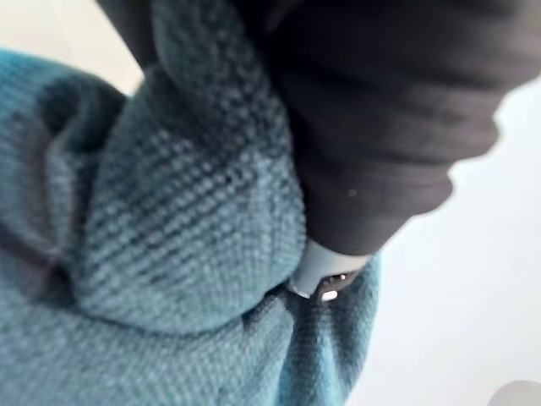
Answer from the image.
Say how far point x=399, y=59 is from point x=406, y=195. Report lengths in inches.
1.1 in
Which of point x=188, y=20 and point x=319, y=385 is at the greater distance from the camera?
point x=319, y=385
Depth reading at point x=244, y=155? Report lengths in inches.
2.3 in
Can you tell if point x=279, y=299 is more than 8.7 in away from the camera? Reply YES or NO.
NO
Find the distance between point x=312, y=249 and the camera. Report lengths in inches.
3.0 in
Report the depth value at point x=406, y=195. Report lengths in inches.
2.2 in
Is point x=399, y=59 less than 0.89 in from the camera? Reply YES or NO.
NO
